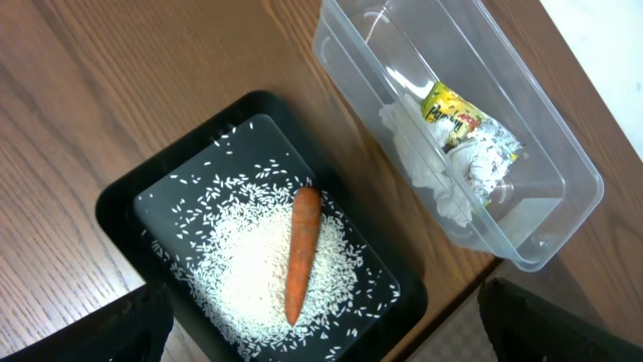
[request] Tell me whether the carrot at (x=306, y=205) is left or right of the end effector. Use a full sentence.
[reply] Relative to the gripper, the carrot is on the left.
[request] Quick sanity check: is the shallow black rectangular tray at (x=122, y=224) closer than 550 mm to the end effector tips? Reply YES or NO.
[reply] YES
[request] The carrot: how far in front of the fingers, along the direction the hand points? Use a full sentence.
[reply] Only counting the approach direction, the carrot is forward of the fingertip plane by 198 mm.
